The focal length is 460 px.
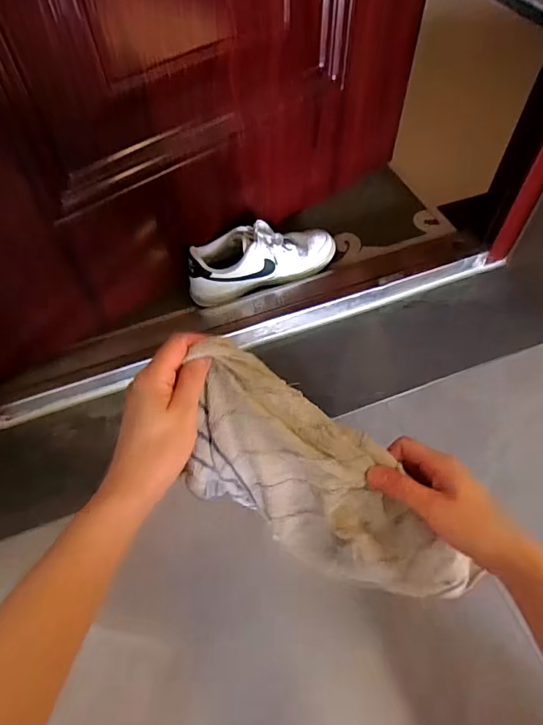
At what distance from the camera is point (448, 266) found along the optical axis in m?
0.832

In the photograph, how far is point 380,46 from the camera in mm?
759

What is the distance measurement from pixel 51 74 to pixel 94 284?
11.06 inches

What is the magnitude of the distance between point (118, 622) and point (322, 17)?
86.4cm

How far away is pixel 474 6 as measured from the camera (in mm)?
1788

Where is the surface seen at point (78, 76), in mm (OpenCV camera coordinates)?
(-211, -312, 503)

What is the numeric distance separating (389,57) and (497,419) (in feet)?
2.077

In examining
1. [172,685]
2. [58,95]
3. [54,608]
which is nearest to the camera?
[54,608]

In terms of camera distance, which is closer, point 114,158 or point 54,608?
point 54,608

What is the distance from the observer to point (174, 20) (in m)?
0.528

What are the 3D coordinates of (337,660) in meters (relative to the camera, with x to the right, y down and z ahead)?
(0.078, 0.350, 0.539)

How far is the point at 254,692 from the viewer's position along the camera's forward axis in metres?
0.549

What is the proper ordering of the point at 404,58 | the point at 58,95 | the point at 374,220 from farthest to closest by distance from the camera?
the point at 374,220 > the point at 404,58 > the point at 58,95

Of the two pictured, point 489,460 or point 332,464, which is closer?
point 332,464

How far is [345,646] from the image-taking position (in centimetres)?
54.4

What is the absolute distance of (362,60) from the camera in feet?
2.486

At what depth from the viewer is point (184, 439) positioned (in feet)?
1.117

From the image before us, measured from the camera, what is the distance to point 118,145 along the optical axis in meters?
0.587

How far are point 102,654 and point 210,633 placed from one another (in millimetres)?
129

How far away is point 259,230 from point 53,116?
347 millimetres

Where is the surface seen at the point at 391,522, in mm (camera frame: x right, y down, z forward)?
(103, 138, 398)

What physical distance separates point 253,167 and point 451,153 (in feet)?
5.899

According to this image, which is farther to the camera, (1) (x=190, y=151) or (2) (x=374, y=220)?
(2) (x=374, y=220)
